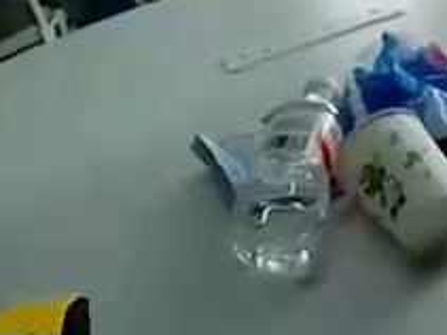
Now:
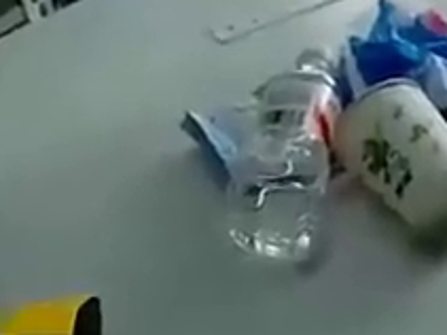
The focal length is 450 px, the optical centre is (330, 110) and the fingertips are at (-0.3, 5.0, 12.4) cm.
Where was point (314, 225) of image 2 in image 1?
[314, 244]
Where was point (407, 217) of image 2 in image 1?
[401, 238]
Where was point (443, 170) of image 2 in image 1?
[435, 195]
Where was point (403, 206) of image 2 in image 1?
[397, 228]
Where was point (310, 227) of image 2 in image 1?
[309, 245]
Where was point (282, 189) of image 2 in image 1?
[284, 209]
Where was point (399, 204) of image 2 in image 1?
[393, 226]
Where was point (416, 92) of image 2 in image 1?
[412, 121]
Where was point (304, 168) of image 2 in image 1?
[306, 190]
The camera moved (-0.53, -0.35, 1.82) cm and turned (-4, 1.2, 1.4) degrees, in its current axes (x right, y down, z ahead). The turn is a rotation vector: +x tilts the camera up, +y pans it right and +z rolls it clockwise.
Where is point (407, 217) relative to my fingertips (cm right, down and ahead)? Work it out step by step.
Same point in image 1: (401, 238)
Lens distortion: small
Without the rotation = (401, 238) rotated by (4, -1.2, -1.4) degrees = (393, 203)
Disparity in x = 393 − 407 = -14 px
Pixels from centre = 393 − 330 = 63 px
Depth = (focal length × move right − pixels from centre × move ahead) / disparity = (450 × (-0.53) − 63 × 1.82) / (-14) = (-238.5 − 114.66) / (-14) = -353.16 / (-14) = 25.2 cm
Right of the camera ≈ 4.5 cm
Down from the camera ≈ 6.1 cm
From the fingertips = (right, down, depth) − fingertips = (4.5, 6.1, 25.2) − (-0.3, 5.0, 12.4) = (4.8, 1.1, 12.8) cm
Between the fingers? no
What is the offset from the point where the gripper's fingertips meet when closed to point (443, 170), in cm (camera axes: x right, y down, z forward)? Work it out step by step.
Same point in image 1: (435, 195)
Lens distortion: small
Without the rotation = (435, 195) rotated by (4, -1.2, -1.4) degrees = (426, 160)
Disparity in x = 426 − 443 = -17 px
Pixels from centre = 426 − 330 = 96 px
Depth = (focal length × move right − pixels from centre × move ahead) / disparity = (450 × (-0.53) − 96 × 1.82) / (-17) = (-238.5 − 174.72) / (-17) = -413.22 / (-17) = 24.3 cm
Right of the camera ≈ 6.3 cm
Down from the camera ≈ 3.3 cm
From the fingertips = (right, down, depth) − fingertips = (6.3, 3.3, 24.3) − (-0.3, 5.0, 12.4) = (6.6, -1.7, 11.9) cm
Between the fingers? no
